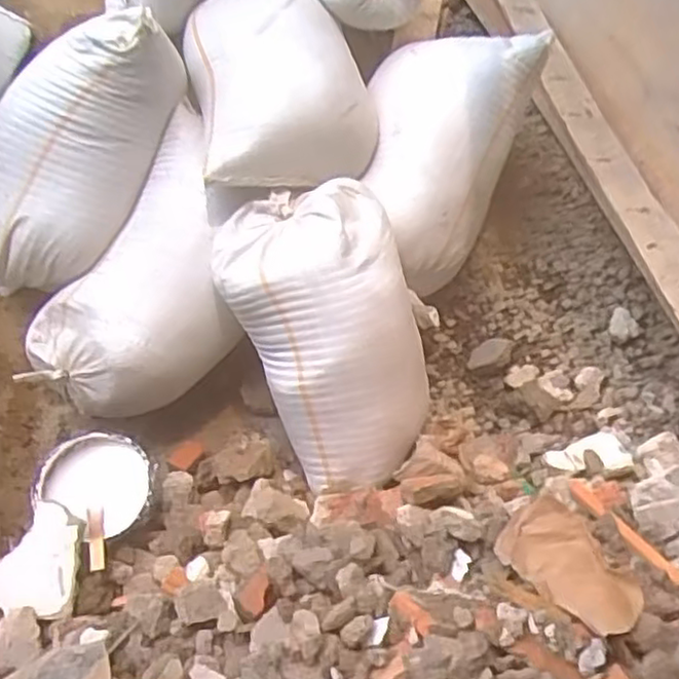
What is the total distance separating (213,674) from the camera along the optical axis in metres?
0.856

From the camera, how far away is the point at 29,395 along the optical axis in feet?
4.333

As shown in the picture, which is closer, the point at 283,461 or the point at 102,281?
the point at 102,281

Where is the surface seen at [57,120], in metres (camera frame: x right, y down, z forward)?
(-0.472, -0.365, 1.161)

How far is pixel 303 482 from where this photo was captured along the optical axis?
1.256m

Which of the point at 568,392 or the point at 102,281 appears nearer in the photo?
the point at 102,281

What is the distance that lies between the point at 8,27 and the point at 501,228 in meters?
1.028

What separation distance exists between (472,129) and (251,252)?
0.470 meters

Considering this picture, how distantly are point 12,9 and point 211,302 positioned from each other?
68.2 centimetres

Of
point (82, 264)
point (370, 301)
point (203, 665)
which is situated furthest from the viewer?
point (82, 264)

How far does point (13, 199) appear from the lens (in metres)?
1.170

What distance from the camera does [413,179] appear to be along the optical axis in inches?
48.80

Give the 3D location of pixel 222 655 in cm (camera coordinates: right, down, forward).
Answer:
(-15.0, 40.4, 90.7)

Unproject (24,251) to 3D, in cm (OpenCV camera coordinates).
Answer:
(-53.0, -14.9, 117.4)

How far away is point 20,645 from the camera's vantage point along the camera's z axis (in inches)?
39.42

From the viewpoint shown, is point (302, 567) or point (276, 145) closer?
point (302, 567)

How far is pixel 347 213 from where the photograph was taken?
3.690 ft

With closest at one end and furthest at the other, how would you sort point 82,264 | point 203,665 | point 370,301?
point 203,665 < point 370,301 < point 82,264

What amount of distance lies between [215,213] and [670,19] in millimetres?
1005

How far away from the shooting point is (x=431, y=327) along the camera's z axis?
4.570 feet

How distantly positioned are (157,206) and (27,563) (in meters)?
0.603

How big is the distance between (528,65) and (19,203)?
92.6cm

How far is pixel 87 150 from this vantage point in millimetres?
1163
